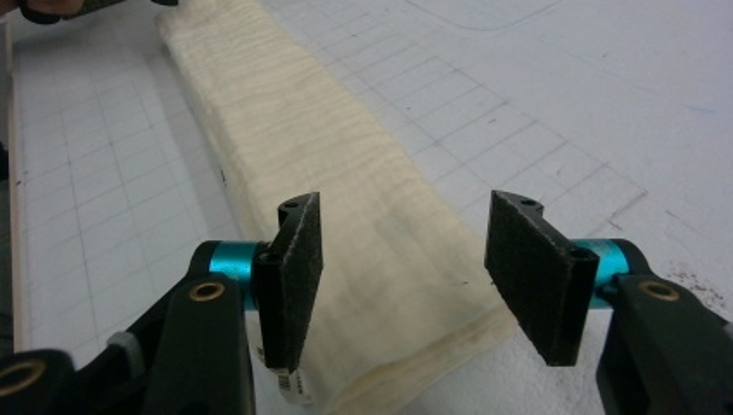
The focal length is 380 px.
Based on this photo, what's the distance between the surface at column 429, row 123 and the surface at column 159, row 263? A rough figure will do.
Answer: 14 cm
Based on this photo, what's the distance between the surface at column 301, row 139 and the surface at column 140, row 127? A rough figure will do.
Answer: 11 cm
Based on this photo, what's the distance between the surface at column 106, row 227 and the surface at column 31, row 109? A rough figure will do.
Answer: 14 cm
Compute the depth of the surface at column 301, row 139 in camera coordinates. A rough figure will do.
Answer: 19 cm
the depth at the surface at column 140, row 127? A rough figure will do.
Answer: 22 cm
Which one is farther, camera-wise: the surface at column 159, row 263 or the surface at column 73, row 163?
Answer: the surface at column 73, row 163
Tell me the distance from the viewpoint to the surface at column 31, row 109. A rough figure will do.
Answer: 25 cm
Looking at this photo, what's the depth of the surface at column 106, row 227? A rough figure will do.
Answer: 18 cm
